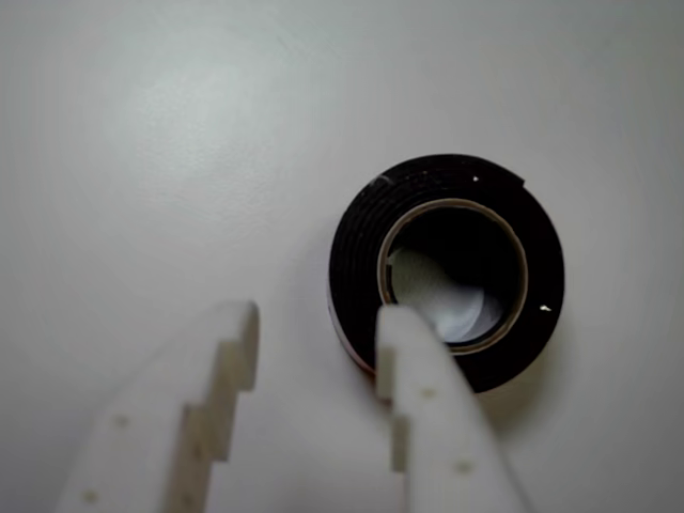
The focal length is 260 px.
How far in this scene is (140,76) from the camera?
210mm

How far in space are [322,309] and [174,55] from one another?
0.778 feet

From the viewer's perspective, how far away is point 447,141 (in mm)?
208

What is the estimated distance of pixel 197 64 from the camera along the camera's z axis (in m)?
0.212

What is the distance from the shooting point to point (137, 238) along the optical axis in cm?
19.4

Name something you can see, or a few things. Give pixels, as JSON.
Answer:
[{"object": "roll", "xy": [358, 246]}]

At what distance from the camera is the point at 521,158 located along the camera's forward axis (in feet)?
0.683

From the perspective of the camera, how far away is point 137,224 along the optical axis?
0.643 feet

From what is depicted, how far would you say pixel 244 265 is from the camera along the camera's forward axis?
0.633 feet

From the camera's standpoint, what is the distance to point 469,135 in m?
0.209

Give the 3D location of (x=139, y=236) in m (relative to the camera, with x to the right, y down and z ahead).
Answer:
(-0.144, -0.014, 0.195)

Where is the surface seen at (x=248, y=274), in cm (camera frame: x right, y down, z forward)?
(-6.3, 1.3, 19.2)
